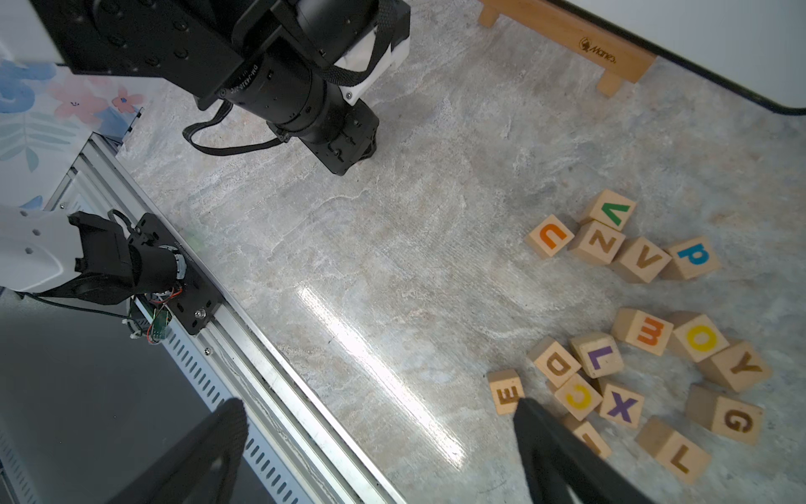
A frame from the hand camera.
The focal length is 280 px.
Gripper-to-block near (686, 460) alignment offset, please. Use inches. Right: 10.0 inches and down: 6.5 inches
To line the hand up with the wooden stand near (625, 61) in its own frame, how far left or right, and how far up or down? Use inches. Right: 8.5 inches and up: 4.6 inches
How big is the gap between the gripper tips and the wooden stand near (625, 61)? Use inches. 13.5 inches
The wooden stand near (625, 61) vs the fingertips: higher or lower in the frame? Higher
